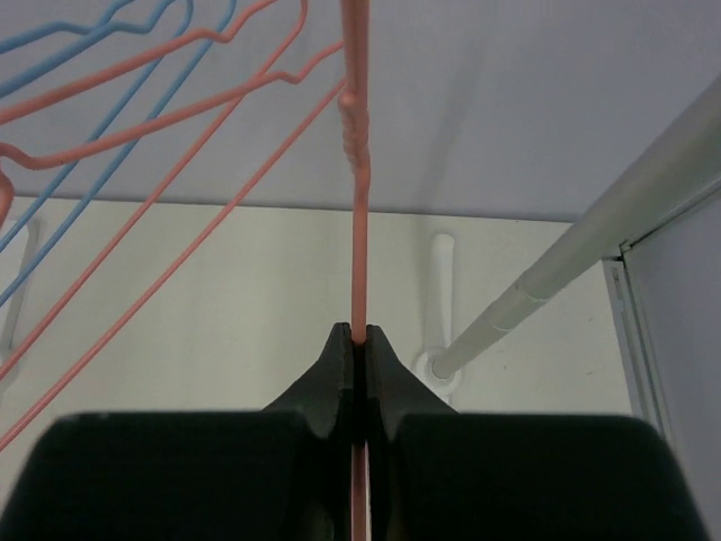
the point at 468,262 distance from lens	60.5 centimeters.
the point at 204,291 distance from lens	55.7 centimeters.
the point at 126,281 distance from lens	55.3 centimeters.
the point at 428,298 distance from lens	57.7 centimeters.
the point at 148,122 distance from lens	44.1 centimeters.
